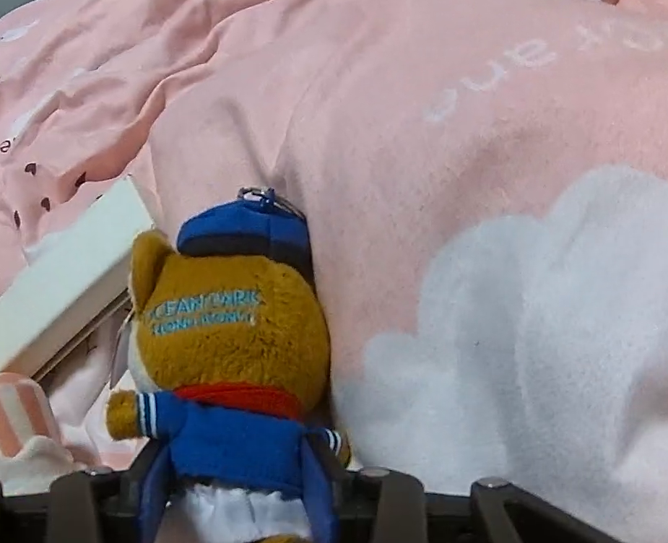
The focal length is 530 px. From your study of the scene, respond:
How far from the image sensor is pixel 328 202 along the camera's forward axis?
168 mm

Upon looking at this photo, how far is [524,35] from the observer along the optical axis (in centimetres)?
15.8

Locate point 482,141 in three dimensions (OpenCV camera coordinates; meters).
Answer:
(0.039, -0.034, 0.136)

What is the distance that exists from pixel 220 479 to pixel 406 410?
4.9cm

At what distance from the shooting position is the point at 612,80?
12.5 centimetres

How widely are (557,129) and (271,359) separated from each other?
9.3 centimetres

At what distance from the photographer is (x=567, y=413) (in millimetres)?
100

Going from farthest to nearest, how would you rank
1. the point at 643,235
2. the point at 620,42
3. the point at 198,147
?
1. the point at 198,147
2. the point at 620,42
3. the point at 643,235

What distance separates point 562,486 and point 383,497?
0.04m

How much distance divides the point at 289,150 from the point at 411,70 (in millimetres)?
53

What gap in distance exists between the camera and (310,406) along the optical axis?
0.464ft

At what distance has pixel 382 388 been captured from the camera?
140 millimetres

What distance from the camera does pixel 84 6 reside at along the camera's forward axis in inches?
23.07

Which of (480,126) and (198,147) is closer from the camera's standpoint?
(480,126)

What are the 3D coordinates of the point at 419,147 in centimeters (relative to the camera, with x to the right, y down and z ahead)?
(2.5, -3.5, 15.1)

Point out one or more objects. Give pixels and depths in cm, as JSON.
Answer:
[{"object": "pink quilt", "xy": [536, 137], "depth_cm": 12.7}, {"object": "blue cap", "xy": [243, 232], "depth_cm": 15.4}]

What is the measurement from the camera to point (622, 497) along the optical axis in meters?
0.09

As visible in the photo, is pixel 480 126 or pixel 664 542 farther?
pixel 480 126
